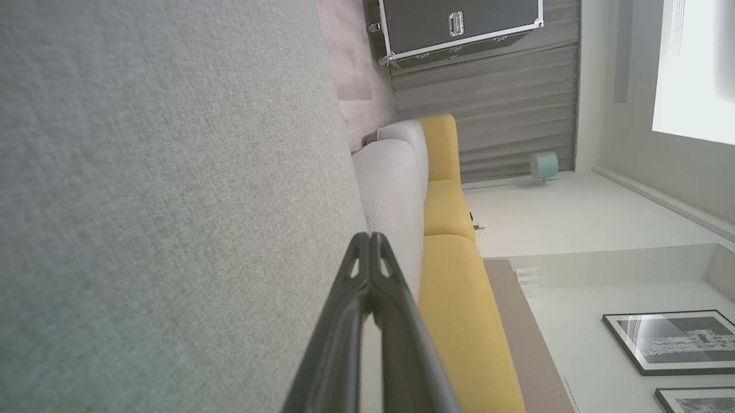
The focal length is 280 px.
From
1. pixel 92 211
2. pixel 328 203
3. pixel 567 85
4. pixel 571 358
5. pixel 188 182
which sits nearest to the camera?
pixel 92 211

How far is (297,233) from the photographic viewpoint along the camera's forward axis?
20.6cm

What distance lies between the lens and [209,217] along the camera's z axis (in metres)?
0.134

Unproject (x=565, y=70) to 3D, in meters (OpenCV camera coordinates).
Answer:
(2.171, -1.622, 2.969)

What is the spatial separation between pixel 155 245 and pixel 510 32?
8.718 ft

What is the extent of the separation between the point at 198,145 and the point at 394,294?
11.8cm

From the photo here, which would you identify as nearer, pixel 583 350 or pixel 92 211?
pixel 92 211

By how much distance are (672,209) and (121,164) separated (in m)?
3.172

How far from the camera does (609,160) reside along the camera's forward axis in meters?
3.052

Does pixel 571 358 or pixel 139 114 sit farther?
pixel 571 358

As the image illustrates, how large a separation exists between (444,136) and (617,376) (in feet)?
7.093

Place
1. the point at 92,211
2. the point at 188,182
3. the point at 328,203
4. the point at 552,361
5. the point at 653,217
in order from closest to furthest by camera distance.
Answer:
1. the point at 92,211
2. the point at 188,182
3. the point at 328,203
4. the point at 552,361
5. the point at 653,217

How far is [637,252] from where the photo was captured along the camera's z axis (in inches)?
68.70

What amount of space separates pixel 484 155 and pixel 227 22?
372.9 centimetres

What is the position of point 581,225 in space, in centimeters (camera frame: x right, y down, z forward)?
(167.8, 5.3, 215.0)

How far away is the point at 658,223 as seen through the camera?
1.956m

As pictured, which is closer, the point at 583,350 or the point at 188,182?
the point at 188,182

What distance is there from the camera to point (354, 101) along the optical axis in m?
1.744

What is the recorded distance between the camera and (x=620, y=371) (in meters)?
1.312

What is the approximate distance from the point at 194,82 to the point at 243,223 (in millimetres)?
74

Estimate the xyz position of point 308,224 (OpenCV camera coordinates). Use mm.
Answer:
(-46, 5, 223)

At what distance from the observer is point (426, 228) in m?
1.842

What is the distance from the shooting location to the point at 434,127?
2709mm
